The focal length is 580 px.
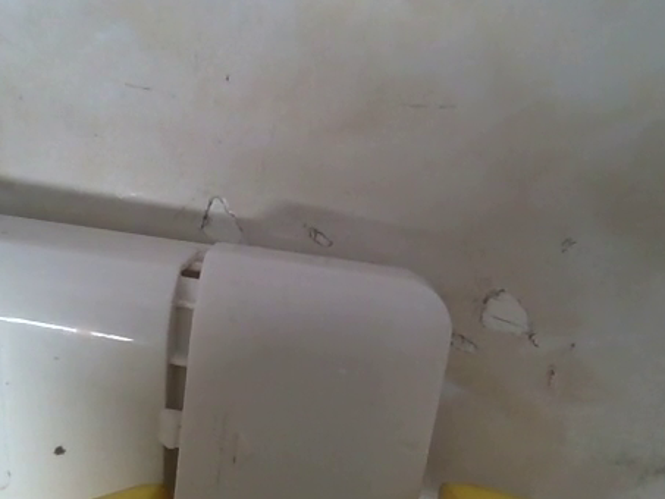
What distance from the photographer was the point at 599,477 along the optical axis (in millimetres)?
98

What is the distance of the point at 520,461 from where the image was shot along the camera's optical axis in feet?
0.323

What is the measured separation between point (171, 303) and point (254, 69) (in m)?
0.037

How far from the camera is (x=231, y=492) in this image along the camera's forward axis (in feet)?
0.263

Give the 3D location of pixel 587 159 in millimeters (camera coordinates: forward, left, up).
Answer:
(86, -37, 13)

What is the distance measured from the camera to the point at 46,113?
9.2 cm

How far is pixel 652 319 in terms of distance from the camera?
0.297 ft

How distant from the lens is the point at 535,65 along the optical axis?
3.31 inches

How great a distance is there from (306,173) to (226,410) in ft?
0.123

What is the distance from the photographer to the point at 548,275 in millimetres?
91

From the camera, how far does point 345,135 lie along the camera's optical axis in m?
0.089

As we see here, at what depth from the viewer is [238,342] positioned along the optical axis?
0.256 feet

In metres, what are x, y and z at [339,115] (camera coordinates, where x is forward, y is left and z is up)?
(0.088, -0.001, 0.020)

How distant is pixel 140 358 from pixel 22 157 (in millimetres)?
41

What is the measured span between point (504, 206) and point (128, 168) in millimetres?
59

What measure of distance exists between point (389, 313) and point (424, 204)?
20mm

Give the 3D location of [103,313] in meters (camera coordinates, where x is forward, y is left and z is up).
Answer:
(0.081, 0.033, -0.009)

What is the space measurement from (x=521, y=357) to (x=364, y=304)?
0.104 feet
